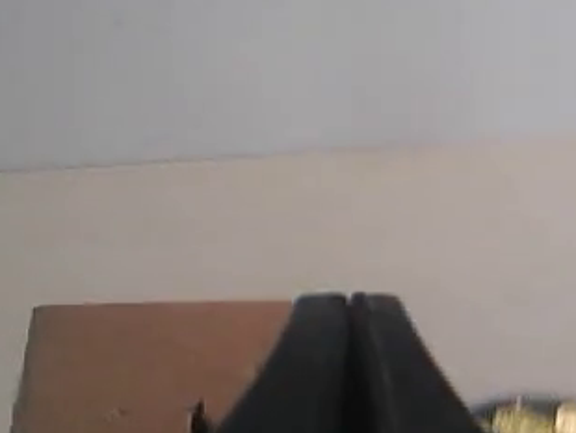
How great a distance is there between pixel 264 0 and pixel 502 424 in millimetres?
351

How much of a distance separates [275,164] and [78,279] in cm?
22.3

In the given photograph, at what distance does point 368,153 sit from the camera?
81.4cm

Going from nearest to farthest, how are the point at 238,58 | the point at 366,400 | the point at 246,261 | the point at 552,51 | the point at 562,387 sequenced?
the point at 366,400 < the point at 562,387 < the point at 246,261 < the point at 238,58 < the point at 552,51

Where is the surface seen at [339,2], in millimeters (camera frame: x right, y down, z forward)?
(40, -168, 705)

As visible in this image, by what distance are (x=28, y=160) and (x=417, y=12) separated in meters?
0.328

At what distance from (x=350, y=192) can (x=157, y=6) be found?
0.716 ft

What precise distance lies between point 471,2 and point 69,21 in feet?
1.054

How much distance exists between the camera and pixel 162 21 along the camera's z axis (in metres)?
0.675

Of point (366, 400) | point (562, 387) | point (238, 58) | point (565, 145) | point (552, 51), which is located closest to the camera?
point (366, 400)

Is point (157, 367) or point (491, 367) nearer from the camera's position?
point (157, 367)

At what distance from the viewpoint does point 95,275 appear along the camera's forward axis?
2.025ft

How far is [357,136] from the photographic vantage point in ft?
2.611

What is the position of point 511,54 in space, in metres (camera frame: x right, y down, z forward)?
(0.198, -0.142, 0.787)

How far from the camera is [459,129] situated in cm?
82.3

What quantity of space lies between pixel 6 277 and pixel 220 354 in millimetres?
245

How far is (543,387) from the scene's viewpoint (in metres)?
0.579

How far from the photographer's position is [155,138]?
73.8 centimetres

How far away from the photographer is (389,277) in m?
0.657

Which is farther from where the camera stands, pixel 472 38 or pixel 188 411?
pixel 472 38

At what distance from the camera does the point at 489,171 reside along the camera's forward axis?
817 millimetres

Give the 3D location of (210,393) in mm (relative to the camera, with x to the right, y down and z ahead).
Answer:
(-31, 72, 390)

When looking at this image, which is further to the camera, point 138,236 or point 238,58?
point 238,58
